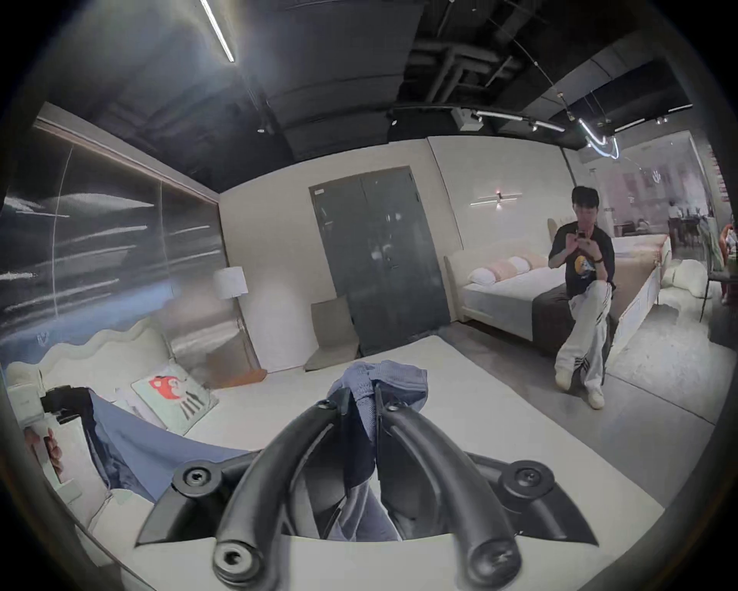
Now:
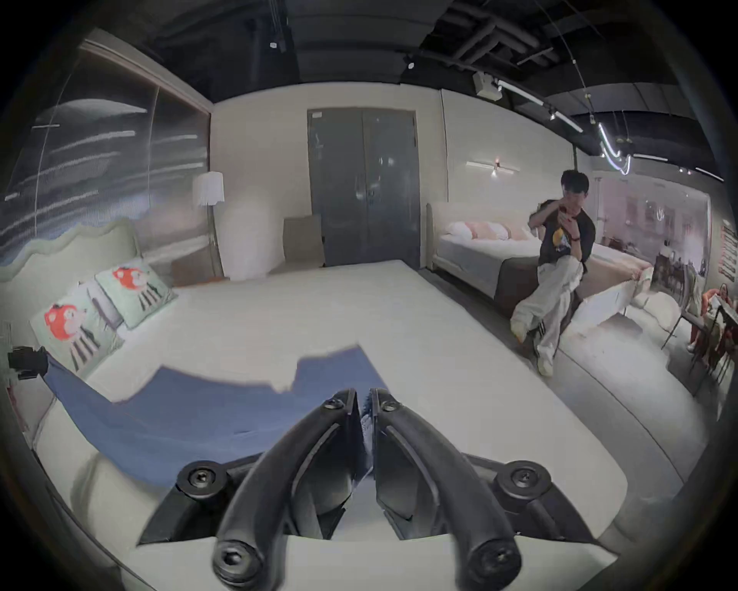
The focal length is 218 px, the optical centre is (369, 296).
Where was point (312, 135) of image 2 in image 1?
[319, 211]
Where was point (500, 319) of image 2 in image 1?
[544, 363]
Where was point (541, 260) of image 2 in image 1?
[569, 292]
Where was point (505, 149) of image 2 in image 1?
[502, 178]
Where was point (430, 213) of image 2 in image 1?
[449, 265]
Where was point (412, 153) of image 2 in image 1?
[418, 209]
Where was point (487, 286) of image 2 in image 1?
[523, 329]
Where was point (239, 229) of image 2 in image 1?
[266, 315]
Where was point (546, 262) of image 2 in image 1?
[576, 294]
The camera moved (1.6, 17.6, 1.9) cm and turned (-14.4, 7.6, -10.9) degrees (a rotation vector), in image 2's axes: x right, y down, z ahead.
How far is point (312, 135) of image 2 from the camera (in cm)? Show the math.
Same point in image 1: (319, 211)
Lens distortion: too large to triangulate
Depth ~ 220.8 cm
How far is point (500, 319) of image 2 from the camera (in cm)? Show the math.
Same point in image 1: (544, 363)
Lens distortion: too large to triangulate
Depth ~ 159.6 cm
